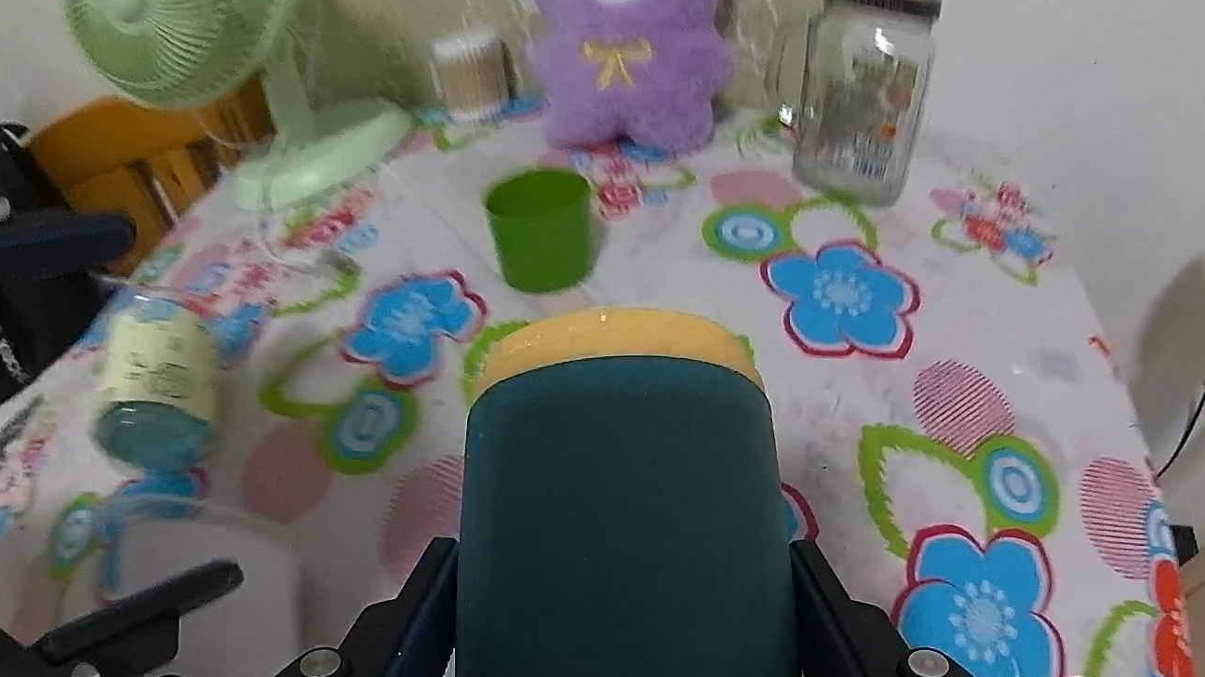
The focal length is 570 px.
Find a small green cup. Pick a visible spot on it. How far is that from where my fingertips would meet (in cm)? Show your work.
Where the fingertips would meet: pixel (628, 560), depth ≈ 12.9 cm
Small green cup: pixel (541, 228), depth ≈ 25.1 cm
Ahead = object depth - fingertip depth = 25.1 - 12.9 = 12.2 cm
Right of the fingertips ≈ -3.9 cm
Down from the fingertips ≈ -11.6 cm
Total distance = √(ahead² + right² + down²) = √(12.2² + (-3.9)² + (-11.6)²) = 17.3 cm
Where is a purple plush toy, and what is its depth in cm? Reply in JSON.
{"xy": [629, 19], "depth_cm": 30.3}
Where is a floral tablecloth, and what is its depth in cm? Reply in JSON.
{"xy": [955, 363], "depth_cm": 24.2}
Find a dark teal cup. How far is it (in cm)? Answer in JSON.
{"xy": [629, 586], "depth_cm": 8.4}
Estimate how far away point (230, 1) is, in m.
0.224
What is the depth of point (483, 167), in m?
0.373
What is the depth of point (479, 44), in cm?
38.5
